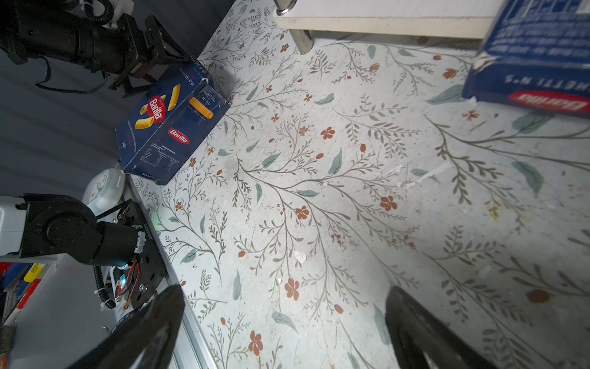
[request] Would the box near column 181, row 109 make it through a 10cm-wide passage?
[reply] no
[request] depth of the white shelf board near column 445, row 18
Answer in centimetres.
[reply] roughly 15.7cm
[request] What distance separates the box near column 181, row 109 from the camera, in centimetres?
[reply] roughly 33.1cm
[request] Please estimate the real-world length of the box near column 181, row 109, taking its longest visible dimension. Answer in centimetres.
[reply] roughly 20.0cm
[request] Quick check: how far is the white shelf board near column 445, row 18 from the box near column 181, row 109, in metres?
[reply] roughly 0.337m
